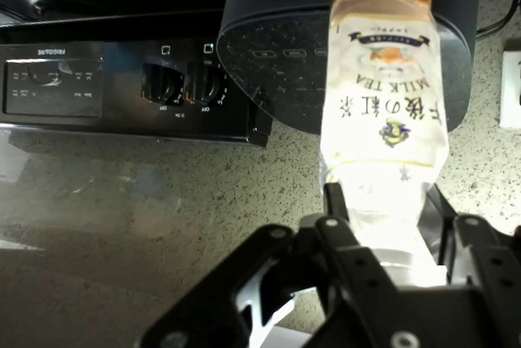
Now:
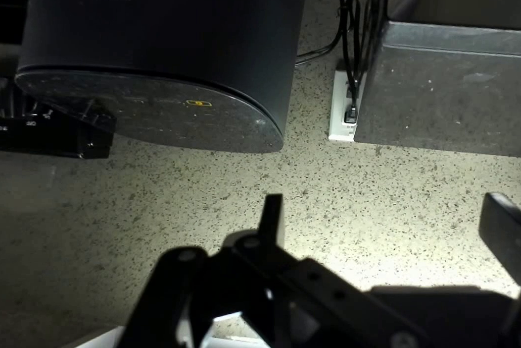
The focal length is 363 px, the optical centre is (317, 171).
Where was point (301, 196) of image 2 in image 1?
[469, 190]
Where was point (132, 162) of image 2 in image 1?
[282, 157]
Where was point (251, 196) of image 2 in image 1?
hidden
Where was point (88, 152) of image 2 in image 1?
[252, 137]
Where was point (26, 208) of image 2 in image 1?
[186, 201]
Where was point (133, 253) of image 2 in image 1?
hidden
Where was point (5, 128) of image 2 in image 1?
[182, 115]
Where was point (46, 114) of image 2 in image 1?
[219, 100]
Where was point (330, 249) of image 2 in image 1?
hidden
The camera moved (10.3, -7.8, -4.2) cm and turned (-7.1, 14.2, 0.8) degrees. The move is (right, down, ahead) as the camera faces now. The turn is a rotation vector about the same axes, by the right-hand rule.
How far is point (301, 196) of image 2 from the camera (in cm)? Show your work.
Match in image 1: (469, 190)
Lens distortion: small
Without the rotation = (469, 190) rotated by (7.1, -14.2, -0.8) degrees = (371, 144)
Parallax in x = 371 - 301 = 70 px
Pixels from centre = 371 - 317 = 54 px
Depth = (focal length * move right - pixels from centre * move ahead) / parallax = (363 * 10.3 - 54 * (-4.2)) / 70 = (3738.9 - (-226.8)) / 70 = 3965.7 / 70 = 56.7 cm
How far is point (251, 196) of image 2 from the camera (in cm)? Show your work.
Match in image 1: hidden, so can't triangulate
Depth by eye ≈ 56.9 cm
